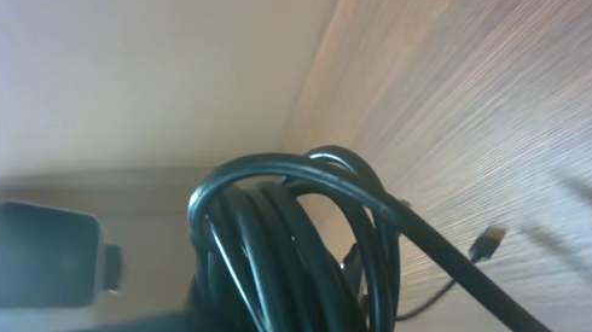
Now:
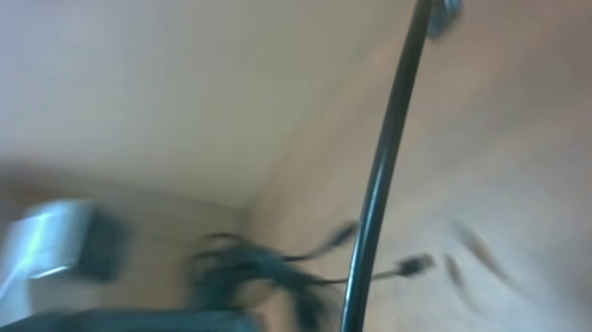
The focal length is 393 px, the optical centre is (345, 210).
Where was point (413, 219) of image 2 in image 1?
[422, 142]
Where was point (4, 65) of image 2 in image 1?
[8, 82]
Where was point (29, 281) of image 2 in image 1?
moved
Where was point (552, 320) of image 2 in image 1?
[569, 222]
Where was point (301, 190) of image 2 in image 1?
[316, 134]
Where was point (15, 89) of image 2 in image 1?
[27, 103]
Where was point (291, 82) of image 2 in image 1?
[278, 25]
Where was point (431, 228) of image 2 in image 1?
[441, 149]
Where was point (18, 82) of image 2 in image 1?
[27, 95]
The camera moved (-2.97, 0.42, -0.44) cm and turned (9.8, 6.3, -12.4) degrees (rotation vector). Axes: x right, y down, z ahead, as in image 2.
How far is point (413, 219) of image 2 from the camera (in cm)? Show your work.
In image 1: (422, 142)
Lens distortion: small
Without the rotation = (422, 142) rotated by (-9.8, -6.3, 12.4) degrees = (383, 223)
Shift in x = 383 - 413 = -30 px
Pixels from centre = 383 - 345 = 38 px
Depth = (focal length · move right - pixels from centre · move ahead) / shift = (393 · (-2.97) - 38 · (-0.44)) / (-30) = (-1167.21 - (-16.72)) / (-30) = -1150.49 / (-30) = 38.3 cm
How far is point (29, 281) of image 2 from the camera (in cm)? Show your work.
In image 1: it moved, so can't triangulate
Depth by eye ≈ 19.1 cm
